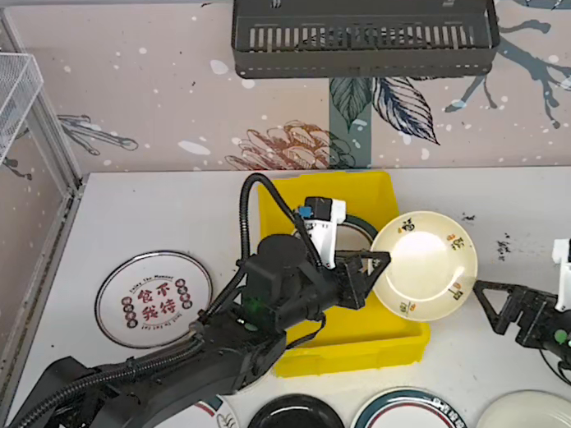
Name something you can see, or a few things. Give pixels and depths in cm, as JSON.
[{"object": "black hanging wire basket", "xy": [303, 32], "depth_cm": 97.6}]
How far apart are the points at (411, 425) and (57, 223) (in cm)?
82.5
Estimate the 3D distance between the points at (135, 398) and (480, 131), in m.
0.95
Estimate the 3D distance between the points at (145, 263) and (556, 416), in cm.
73.2
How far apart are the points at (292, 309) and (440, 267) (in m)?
0.23
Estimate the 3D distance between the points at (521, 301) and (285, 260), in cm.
28.5
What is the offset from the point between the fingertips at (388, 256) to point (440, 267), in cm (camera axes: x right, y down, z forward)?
7.4, 1.5, 0.1
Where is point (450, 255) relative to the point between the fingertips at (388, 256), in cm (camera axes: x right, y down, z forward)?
8.9, -0.2, 0.9
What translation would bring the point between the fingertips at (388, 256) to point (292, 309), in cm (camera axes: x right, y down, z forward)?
-12.8, 5.8, -11.0
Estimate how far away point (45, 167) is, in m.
1.22
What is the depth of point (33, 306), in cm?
110.5
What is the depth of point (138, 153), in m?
1.26
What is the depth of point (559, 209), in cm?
119.9
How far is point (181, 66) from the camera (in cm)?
110.6
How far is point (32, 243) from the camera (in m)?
1.16
